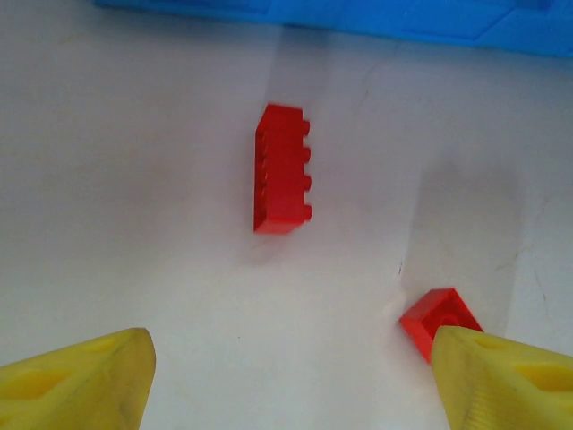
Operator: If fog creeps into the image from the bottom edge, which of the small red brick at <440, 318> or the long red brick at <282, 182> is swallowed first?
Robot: the small red brick
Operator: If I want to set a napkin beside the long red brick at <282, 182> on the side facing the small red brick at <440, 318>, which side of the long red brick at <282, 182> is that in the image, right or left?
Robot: right
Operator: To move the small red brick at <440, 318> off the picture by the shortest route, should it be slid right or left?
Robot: right
